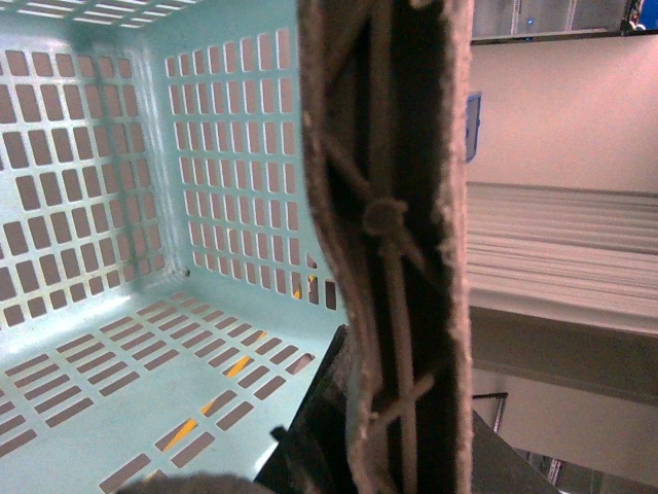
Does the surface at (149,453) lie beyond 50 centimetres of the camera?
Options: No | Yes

No

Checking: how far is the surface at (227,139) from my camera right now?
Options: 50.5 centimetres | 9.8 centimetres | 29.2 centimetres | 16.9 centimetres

29.2 centimetres

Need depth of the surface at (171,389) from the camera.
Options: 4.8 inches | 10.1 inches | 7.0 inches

10.1 inches

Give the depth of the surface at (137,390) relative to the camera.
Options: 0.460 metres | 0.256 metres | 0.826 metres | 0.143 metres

0.256 metres

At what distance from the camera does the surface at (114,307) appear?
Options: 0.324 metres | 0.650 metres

0.324 metres

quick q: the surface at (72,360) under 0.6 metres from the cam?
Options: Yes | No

Yes

